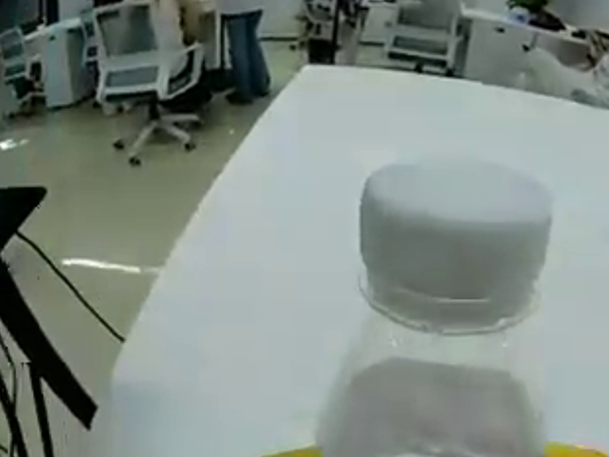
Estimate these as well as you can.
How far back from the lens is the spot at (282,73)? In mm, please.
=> 3594
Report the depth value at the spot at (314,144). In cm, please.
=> 53.7
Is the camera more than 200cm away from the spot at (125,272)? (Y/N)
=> N
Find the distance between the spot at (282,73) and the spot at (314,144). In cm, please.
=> 331.9
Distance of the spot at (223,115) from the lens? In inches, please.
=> 110.7
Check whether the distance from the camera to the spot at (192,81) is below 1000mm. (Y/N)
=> N
